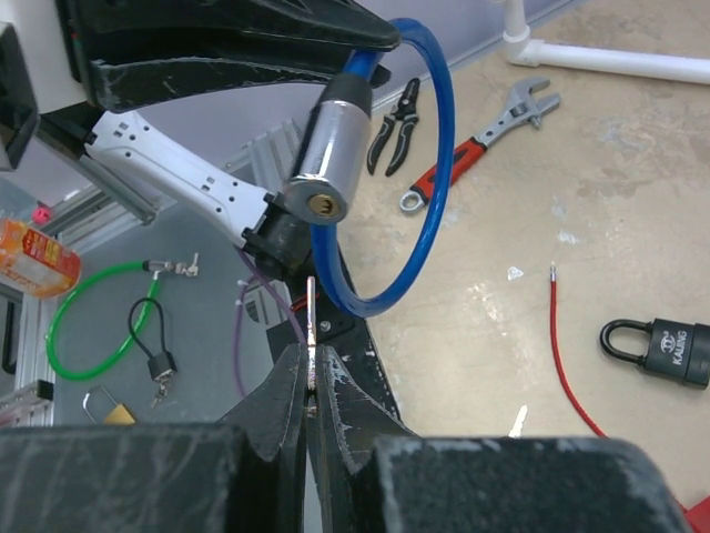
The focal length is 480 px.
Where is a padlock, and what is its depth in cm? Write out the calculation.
Location: (681, 349)
Opposite edges: (651, 372), (662, 320)
Apparent size = √((662 - 651)² + (372 - 320)²) = 53 px
Real size ≈ 5.0 cm
Distance from the camera = focal length · real size / apparent size = 480 · 5.0 / 53 = 45.3 cm
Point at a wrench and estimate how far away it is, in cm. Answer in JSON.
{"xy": [524, 110], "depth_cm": 62.2}
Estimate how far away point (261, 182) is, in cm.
77.0
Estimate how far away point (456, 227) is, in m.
0.602
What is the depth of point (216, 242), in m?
0.749
